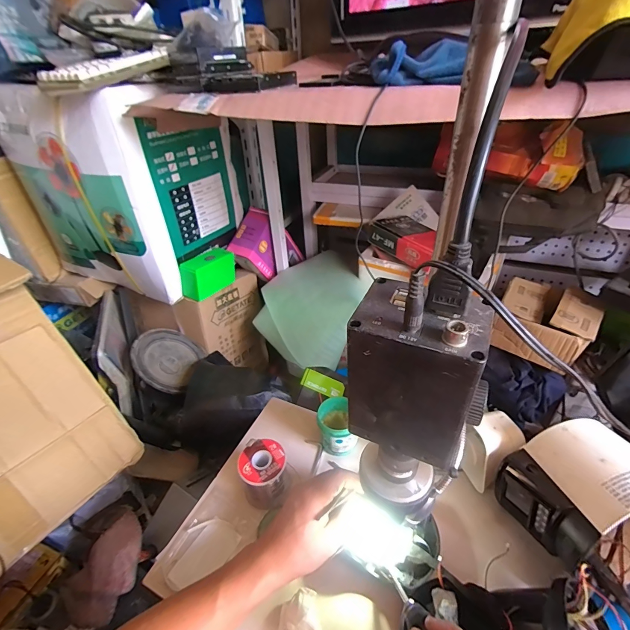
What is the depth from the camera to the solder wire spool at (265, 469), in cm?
46.5
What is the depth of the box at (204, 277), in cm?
97.8
